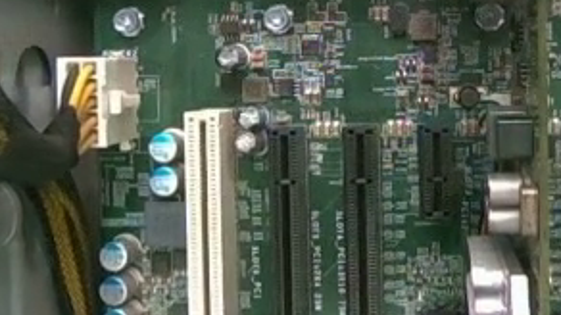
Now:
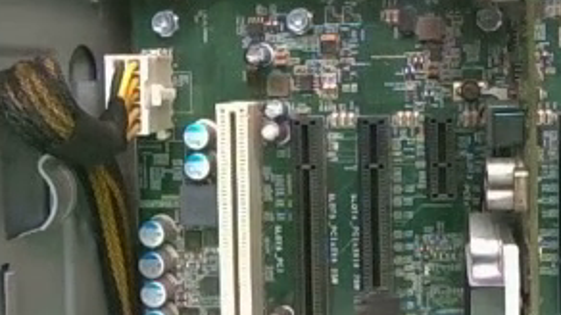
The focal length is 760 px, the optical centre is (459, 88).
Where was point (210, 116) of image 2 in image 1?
[178, 125]
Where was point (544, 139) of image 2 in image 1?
[554, 150]
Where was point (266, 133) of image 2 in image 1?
[240, 144]
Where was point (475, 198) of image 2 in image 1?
[474, 216]
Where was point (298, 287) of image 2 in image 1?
[277, 314]
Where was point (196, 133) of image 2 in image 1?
[163, 144]
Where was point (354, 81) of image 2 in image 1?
[339, 86]
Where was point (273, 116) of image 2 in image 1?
[249, 125]
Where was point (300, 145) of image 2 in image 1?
[279, 157]
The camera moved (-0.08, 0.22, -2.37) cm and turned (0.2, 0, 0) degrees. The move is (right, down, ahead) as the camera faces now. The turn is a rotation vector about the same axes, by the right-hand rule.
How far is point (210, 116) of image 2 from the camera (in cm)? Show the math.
In image 1: (178, 125)
Lens distortion: small
Without the rotation = (178, 125) rotated by (-0.2, 0, 0) degrees = (178, 128)
Shift in x = 178 - 210 = -32 px
Pixels from centre = 178 - 459 = -281 px
Depth = (focal length × move right - pixels from centre × move ahead) / shift = (760 × (-0.08) - (-281) × (-2.37)) / (-32) = (-60.8 - 665.97) / (-32) = -726.77 / (-32) = 22.7 cm
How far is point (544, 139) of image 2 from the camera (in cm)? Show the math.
In image 1: (554, 150)
Lens distortion: small
Without the rotation = (554, 150) rotated by (-0.2, 0, 0) degrees = (554, 153)
Shift in y = 153 - 139 = 14 px
Pixels from centre = 153 - 88 = 65 px
Depth = (focal length × move down - pixels from centre × move ahead) / shift = (760 × 0.22 - 65 × (-2.37)) / 14 = (167.2 - (-154.05)) / 14 = 321.25 / 14 = 22.9 cm
